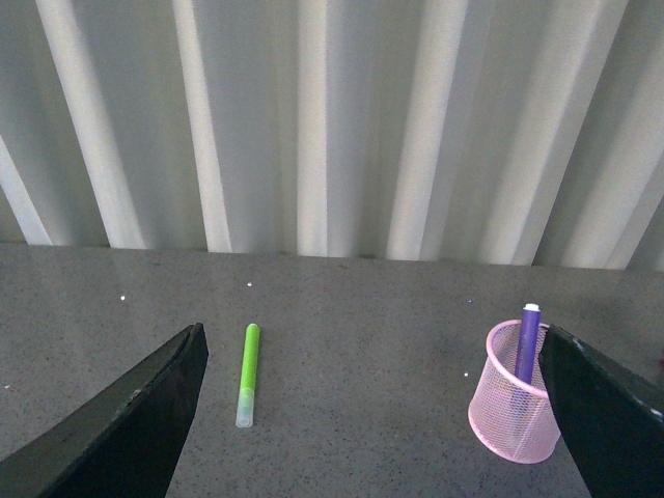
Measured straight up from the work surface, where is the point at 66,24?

About 31.9 cm

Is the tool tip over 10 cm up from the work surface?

Yes

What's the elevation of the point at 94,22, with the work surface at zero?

About 32.3 cm

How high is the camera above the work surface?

About 34.7 cm

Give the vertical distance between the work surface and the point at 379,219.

About 5.9 cm

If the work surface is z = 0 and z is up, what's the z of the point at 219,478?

About 0.0 cm

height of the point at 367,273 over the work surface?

About 0.0 cm

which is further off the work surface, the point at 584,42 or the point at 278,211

The point at 584,42

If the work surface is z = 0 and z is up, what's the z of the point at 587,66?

About 30.3 cm

